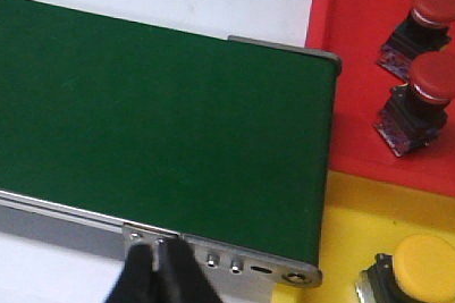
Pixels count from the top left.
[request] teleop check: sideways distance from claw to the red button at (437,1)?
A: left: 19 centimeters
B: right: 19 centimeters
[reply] B
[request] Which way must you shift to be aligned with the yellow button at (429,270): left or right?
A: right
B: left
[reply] A
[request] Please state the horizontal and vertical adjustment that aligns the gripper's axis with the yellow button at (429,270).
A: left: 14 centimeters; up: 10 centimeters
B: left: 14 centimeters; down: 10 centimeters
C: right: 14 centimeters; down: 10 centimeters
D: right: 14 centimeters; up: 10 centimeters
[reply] C
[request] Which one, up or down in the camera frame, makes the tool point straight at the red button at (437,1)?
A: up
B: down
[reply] A
